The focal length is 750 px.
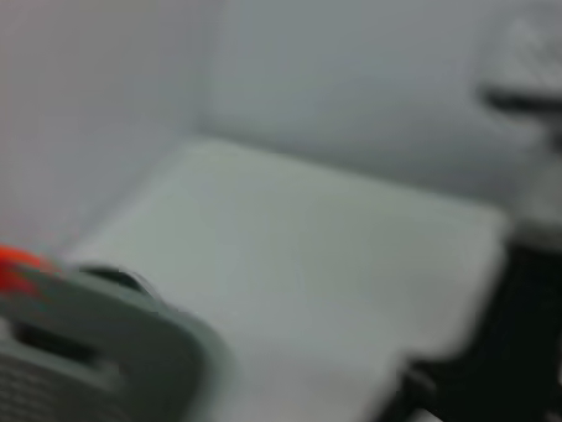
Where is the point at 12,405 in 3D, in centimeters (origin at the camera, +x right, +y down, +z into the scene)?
(-14.9, 10.8, 41.2)

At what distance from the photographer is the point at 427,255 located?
0.719 m

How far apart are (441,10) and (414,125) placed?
0.122 m

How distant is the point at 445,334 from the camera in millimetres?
630

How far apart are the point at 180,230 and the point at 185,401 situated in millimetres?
368

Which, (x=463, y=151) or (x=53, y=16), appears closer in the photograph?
(x=53, y=16)

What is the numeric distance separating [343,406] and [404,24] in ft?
1.300

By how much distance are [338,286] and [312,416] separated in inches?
5.99

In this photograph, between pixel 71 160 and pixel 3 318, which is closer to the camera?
pixel 3 318

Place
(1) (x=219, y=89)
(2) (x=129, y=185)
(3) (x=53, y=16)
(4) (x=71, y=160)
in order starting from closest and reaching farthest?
1. (3) (x=53, y=16)
2. (4) (x=71, y=160)
3. (2) (x=129, y=185)
4. (1) (x=219, y=89)

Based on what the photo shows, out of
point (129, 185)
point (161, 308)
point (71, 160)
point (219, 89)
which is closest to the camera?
point (161, 308)

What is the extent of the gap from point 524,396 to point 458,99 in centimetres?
48.3

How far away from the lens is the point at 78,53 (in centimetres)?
60.0

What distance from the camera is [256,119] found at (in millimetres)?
867

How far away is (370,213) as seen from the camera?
0.769 m

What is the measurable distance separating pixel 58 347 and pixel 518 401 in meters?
0.234

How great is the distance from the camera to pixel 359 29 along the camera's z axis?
0.780 m

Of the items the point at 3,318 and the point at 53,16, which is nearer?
the point at 3,318

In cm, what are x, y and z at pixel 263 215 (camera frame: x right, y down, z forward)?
(-1.8, 0.5, 75.0)

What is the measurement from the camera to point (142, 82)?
0.710 metres

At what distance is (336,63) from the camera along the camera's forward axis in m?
0.805

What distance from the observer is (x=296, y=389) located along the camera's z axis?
561 millimetres

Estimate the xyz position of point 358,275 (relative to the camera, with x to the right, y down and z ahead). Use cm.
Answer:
(6.9, 5.8, 68.4)
